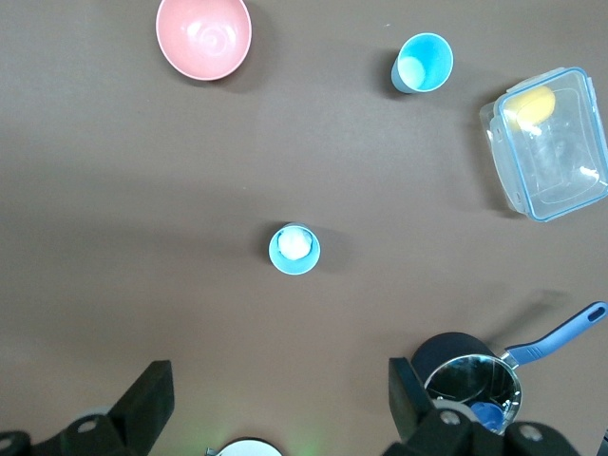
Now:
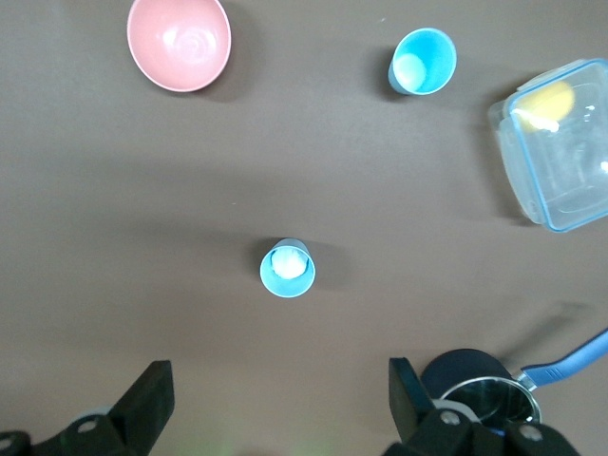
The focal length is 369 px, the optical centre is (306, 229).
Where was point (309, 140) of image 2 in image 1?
[317, 131]
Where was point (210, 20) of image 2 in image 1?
[232, 17]
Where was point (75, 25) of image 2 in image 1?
[104, 15]
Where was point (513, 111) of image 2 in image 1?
[502, 111]
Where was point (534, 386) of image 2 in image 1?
[516, 364]
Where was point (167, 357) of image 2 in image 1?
[173, 334]
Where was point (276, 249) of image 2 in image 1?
[283, 230]
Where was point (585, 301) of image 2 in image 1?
[563, 289]
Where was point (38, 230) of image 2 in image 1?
[55, 207]
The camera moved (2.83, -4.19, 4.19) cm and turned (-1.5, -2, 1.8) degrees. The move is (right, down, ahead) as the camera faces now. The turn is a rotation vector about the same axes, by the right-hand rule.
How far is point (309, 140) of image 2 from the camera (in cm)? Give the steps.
Match in image 1: (317, 131)
Lens distortion: small
With the camera's turn undone = (317, 131) rotated by (1.5, 2, -1.8) degrees = (327, 120)
Parallax in y = 120 − 140 = -20 px
Pixels from centre = 120 − 229 = -109 px
Depth = (focal length × move down − pixels from centre × move ahead) / parallax = (369 × (-4.19) − (-109) × 4.19) / (-20) = (-1546.11 − (-456.71)) / (-20) = -1089.4 / (-20) = 54.5 cm
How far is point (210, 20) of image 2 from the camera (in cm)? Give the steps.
Match in image 1: (232, 17)
Lens distortion: small
With the camera's turn undone = (232, 17) rotated by (1.5, 2, -1.8) degrees = (237, 8)
Parallax in x = 237 − 210 = 27 px
Pixels from centre = 237 − 306 = -69 px
Depth = (focal length × move right − pixels from centre × move ahead) / parallax = (369 × 2.83 − (-69) × 4.19) / 27 = (1044.27 − (-289.11)) / 27 = 1333.38 / 27 = 49.4 cm
